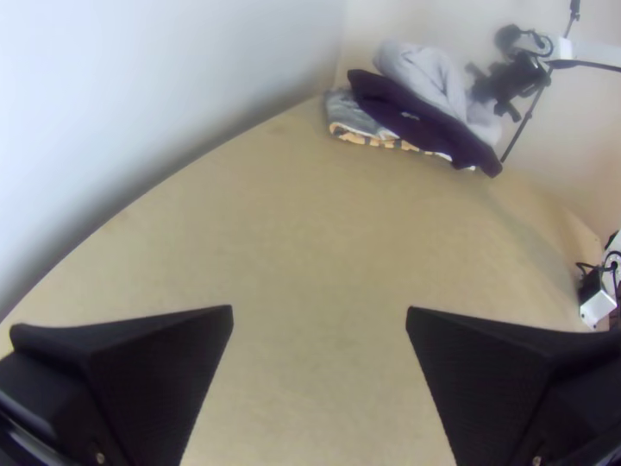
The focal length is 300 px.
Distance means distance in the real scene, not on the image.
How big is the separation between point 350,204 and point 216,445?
1.090 feet

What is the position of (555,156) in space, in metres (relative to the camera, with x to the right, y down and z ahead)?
(1.022, -0.328, 0.900)

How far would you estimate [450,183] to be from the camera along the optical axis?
1.552 ft

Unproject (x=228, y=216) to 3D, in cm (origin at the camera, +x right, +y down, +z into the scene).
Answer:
(-10.3, -2.1, 36.6)

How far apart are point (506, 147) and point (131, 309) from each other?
1.341m

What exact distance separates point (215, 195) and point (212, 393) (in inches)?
9.89

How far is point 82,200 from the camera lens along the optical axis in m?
0.438

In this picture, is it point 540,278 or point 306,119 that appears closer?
point 540,278

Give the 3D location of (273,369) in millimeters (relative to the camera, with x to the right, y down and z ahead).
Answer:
(-35, 126, 254)

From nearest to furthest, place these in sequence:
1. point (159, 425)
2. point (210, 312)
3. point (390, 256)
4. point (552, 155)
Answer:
point (159, 425) < point (210, 312) < point (390, 256) < point (552, 155)

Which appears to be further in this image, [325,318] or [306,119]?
[306,119]

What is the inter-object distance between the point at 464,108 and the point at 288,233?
404 millimetres

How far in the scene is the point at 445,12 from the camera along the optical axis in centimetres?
67.8

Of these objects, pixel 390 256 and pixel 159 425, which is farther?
pixel 390 256

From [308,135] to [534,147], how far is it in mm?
1048

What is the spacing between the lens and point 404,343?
0.283m

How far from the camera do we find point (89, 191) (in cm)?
44.3

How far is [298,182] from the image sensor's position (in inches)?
16.52

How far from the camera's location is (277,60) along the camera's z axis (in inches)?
27.39

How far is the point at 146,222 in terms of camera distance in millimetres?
343

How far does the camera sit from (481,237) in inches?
15.67

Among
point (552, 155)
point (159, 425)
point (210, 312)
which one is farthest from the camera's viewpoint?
point (552, 155)
